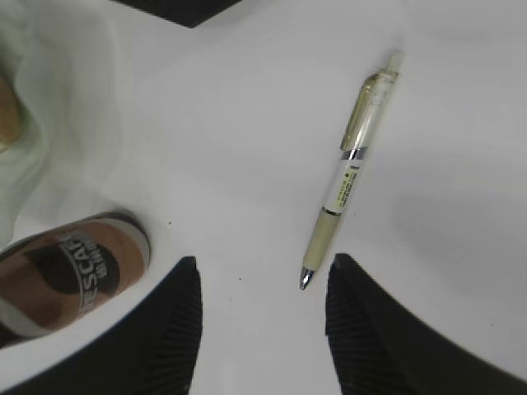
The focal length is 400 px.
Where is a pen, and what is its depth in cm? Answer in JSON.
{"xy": [349, 168], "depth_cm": 22.7}
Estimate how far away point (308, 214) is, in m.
0.249
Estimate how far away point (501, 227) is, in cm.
21.1
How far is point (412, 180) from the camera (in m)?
0.224
